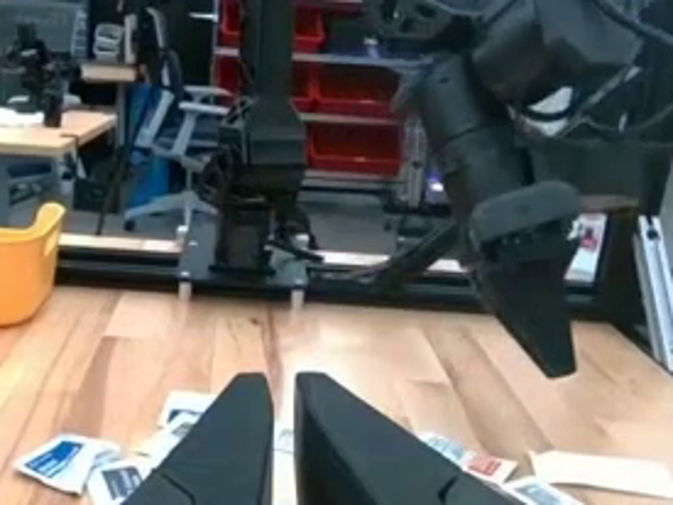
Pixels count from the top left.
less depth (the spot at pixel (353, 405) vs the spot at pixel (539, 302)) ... spot at pixel (353, 405)
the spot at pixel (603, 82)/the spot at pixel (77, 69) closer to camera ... spot at pixel (603, 82)
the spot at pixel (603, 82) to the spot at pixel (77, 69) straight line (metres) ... 2.47
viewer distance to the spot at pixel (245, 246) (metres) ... 0.76
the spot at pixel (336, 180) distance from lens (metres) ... 4.51
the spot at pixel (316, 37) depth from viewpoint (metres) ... 4.44
